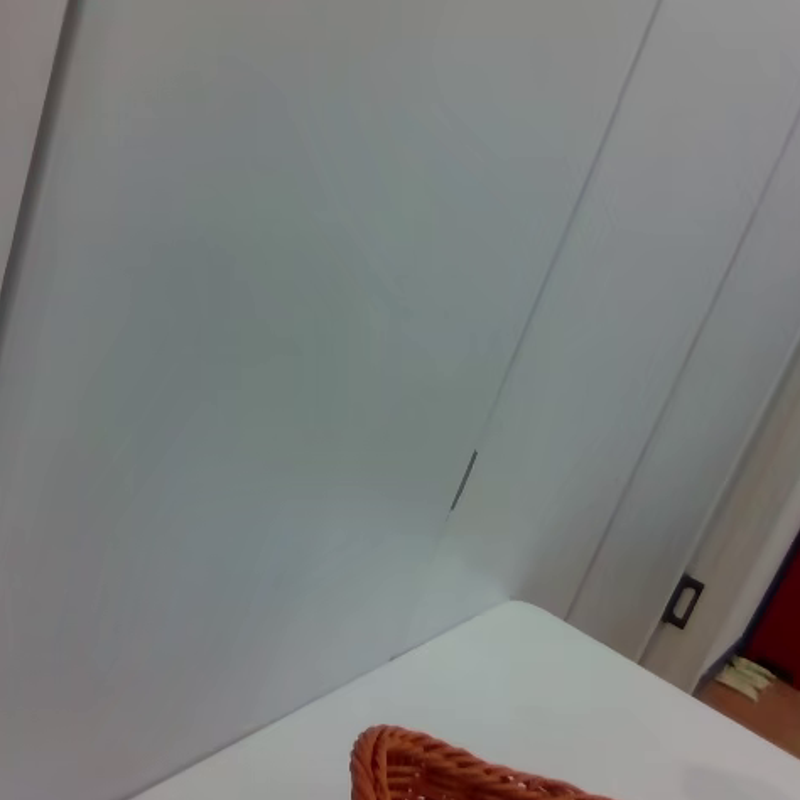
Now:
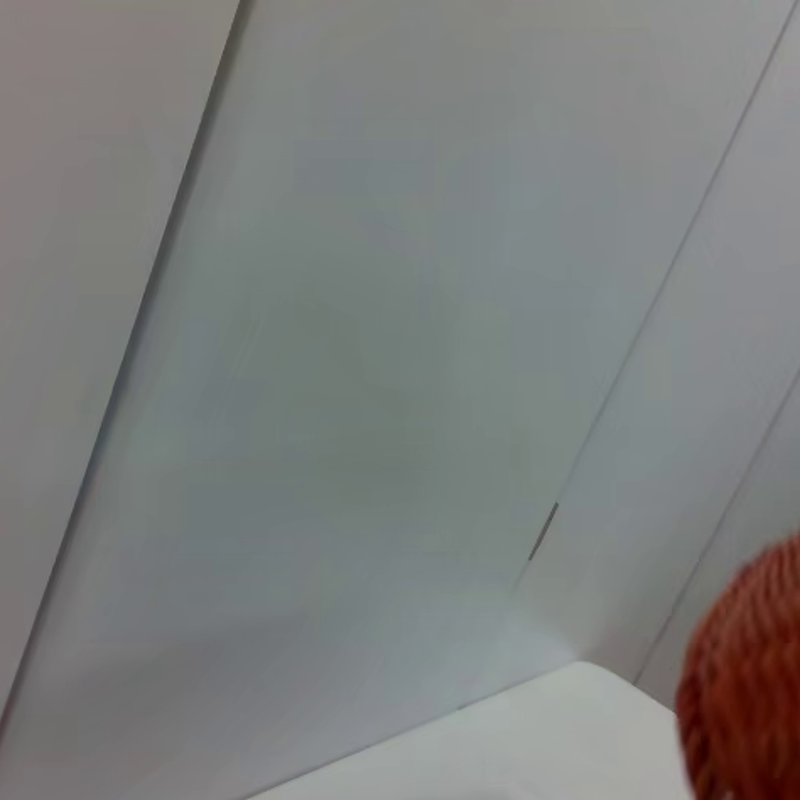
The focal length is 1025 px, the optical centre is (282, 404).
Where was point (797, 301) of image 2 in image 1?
[707, 232]
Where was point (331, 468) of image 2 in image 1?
[234, 443]
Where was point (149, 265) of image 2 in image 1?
[5, 252]
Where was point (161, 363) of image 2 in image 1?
[31, 354]
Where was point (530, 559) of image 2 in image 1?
[453, 510]
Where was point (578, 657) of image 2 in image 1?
[507, 595]
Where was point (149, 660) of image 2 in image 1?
[54, 656]
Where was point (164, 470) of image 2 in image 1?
[48, 463]
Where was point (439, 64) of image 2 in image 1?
[311, 17]
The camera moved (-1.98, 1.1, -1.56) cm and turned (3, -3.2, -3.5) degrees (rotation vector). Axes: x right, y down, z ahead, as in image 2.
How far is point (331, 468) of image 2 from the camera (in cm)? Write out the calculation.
Same point in image 1: (234, 443)
Lens distortion: small
With the camera's turn undone = (234, 443) rotated by (-3, 3.2, 3.5) degrees = (287, 496)
Parallax in x = 287 - 331 = -44 px
Pixels from centre = 287 - 282 = 5 px
Depth = (focal length × move right - pixels from centre × move ahead) / parallax = (1025 × (-1.98) - 5 × (-1.56)) / (-44) = (-2029.5 - (-7.8)) / (-44) = -2021.7 / (-44) = 45.9 cm
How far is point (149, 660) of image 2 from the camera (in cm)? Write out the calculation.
Same point in image 1: (54, 656)
Lens distortion: small
With the camera's turn undone = (54, 656) rotated by (-3, 3.2, 3.5) degrees = (94, 698)
Parallax in x = 94 - 149 = -55 px
Pixels from centre = 94 - 282 = -188 px
Depth = (focal length × move right - pixels from centre × move ahead) / parallax = (1025 × (-1.98) - (-188) × (-1.56)) / (-55) = (-2029.5 - 293.28) / (-55) = -2322.78 / (-55) = 42.2 cm
